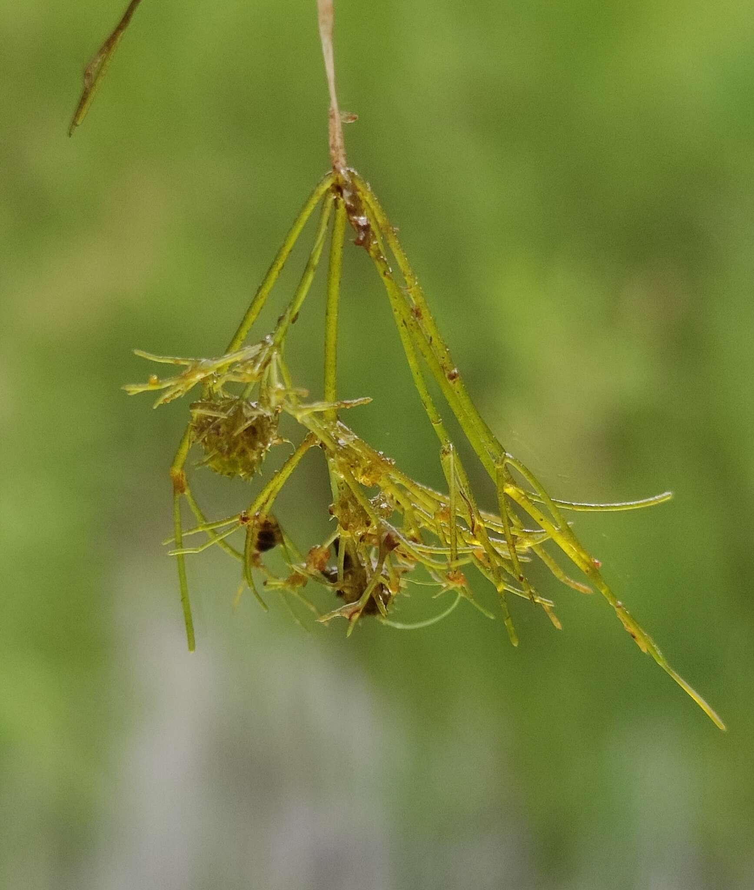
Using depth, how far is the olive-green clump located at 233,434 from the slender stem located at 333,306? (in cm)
1.3 cm

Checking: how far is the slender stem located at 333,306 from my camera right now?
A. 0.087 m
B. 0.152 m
A. 0.087 m

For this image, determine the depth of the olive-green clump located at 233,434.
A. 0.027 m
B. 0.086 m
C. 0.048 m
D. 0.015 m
B. 0.086 m

